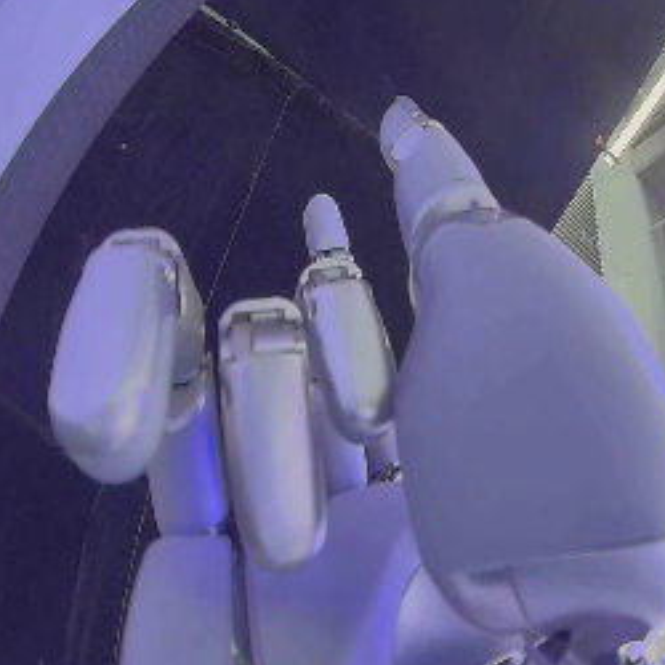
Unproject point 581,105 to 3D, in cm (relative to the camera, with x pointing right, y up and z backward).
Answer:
(74.9, 56.0, -82.2)

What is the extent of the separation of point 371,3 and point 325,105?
24.6 cm

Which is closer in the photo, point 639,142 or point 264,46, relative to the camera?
point 264,46

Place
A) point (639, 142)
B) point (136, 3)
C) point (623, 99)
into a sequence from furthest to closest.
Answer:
point (639, 142)
point (623, 99)
point (136, 3)

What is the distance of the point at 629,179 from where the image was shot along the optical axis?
197.8cm

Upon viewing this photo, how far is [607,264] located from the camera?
1.602m

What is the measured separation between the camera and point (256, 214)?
808mm

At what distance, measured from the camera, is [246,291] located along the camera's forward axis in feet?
2.555

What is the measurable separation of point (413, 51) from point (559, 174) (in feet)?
1.997

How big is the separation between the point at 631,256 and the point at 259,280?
229.6 cm

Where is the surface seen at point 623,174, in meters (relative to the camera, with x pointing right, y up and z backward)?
(2.147, 0.917, -1.951)

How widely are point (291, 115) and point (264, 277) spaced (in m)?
0.336

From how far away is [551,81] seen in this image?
0.797m

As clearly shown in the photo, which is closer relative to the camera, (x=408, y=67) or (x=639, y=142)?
(x=408, y=67)

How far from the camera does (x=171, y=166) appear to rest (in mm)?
723

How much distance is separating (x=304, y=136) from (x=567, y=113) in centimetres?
80.6

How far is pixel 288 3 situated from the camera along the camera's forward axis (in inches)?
29.66

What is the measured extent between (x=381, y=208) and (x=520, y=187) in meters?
0.500

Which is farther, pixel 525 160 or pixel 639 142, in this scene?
pixel 639 142

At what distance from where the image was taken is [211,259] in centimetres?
76.8

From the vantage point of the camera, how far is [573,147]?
911 mm

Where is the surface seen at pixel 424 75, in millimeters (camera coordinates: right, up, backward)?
(228, 557, -844)

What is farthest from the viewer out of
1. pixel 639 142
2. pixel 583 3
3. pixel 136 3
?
pixel 639 142
